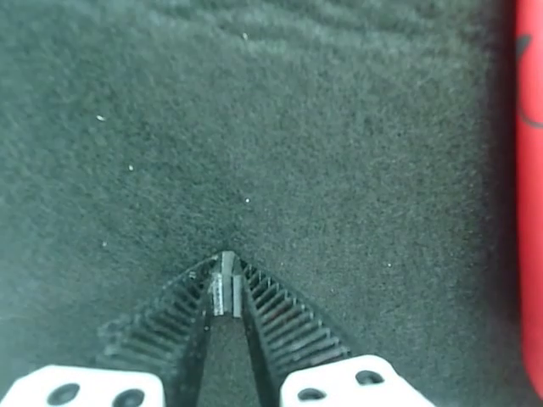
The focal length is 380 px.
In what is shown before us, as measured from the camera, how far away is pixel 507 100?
144 millimetres

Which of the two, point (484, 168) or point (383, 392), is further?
point (484, 168)

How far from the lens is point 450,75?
0.465ft

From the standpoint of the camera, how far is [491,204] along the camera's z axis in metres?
0.151

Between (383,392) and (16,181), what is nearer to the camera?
(383,392)

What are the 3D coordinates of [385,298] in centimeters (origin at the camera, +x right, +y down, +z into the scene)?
(4.7, 3.8, 15.8)

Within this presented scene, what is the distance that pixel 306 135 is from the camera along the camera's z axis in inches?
5.68

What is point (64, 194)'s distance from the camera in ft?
0.467

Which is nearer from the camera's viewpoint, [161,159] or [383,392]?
[383,392]

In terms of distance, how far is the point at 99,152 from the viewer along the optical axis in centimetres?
14.0

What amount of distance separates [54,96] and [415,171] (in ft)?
0.449

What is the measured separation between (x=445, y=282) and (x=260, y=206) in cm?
8.2

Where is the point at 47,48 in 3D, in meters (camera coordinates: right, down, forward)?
(-0.080, -0.056, 0.136)

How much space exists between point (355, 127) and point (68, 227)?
11.5 cm

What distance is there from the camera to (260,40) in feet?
0.442

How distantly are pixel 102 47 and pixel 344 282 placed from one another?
127 millimetres

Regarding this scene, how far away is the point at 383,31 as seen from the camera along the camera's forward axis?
5.38 inches
